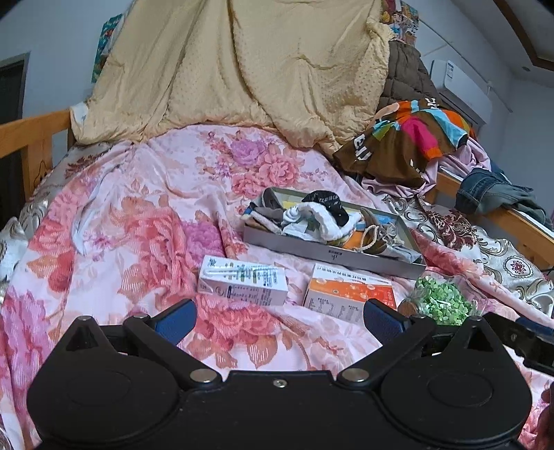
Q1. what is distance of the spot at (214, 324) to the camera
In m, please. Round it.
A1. Around 0.25m

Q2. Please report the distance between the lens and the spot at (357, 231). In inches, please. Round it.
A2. Around 20in

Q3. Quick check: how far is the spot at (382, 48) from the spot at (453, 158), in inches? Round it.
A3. Around 21in

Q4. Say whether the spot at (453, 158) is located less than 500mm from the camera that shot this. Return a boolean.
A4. False

